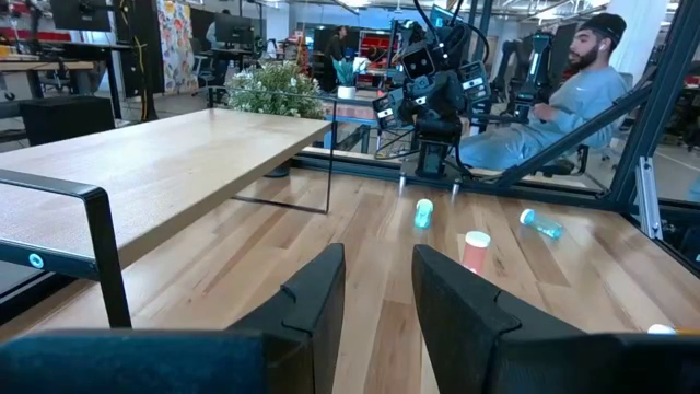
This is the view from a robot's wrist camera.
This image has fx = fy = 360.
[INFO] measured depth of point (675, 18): 556 millimetres
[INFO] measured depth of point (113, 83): 3698 millimetres
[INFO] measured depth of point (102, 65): 3582 millimetres
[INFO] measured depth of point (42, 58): 3022 millimetres
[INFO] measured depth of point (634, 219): 645 millimetres
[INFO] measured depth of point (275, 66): 642 millimetres
